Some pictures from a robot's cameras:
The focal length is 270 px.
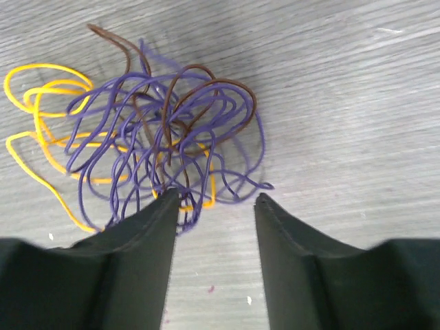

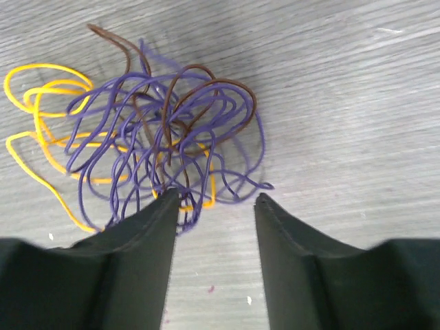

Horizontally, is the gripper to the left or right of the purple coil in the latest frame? right
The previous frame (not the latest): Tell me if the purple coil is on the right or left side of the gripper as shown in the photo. left
